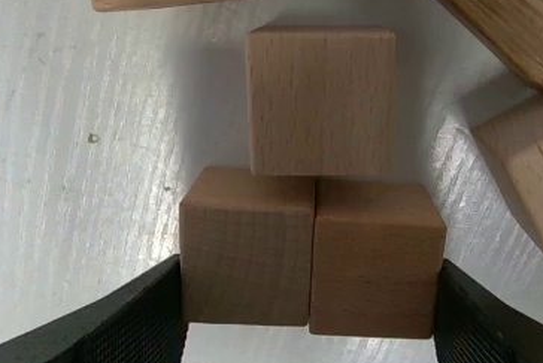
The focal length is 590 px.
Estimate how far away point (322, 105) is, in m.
0.121
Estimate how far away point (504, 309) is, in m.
0.108
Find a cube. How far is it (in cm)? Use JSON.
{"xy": [246, 224], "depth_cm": 13.0}
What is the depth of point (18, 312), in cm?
16.9
